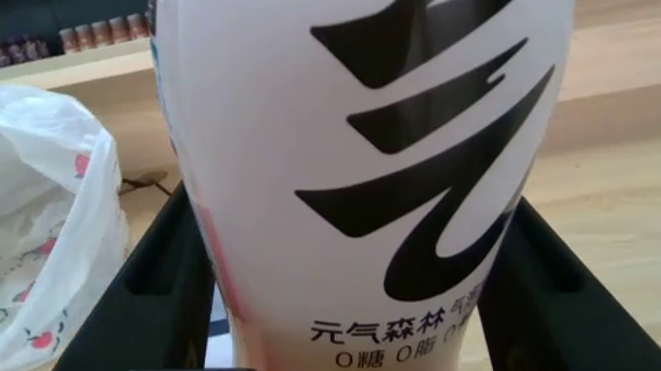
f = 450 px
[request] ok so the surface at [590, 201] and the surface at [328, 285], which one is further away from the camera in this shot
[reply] the surface at [590, 201]
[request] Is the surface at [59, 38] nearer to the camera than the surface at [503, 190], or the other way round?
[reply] the surface at [503, 190]
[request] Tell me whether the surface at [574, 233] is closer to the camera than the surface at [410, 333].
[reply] no
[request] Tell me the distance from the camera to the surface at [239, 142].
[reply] approx. 0.060 metres
